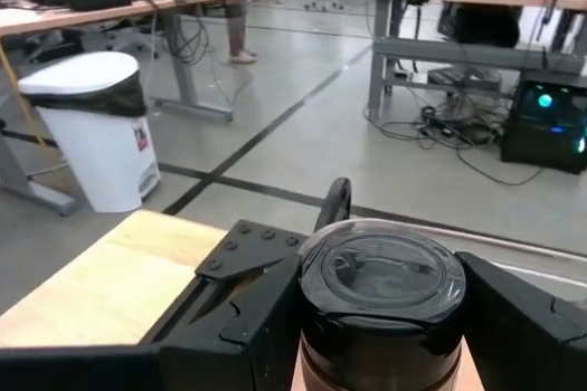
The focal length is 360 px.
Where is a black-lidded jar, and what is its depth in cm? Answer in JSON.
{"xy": [381, 277], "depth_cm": 9.2}
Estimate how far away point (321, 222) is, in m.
0.255
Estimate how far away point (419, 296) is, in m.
0.087
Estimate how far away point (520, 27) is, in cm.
228.5
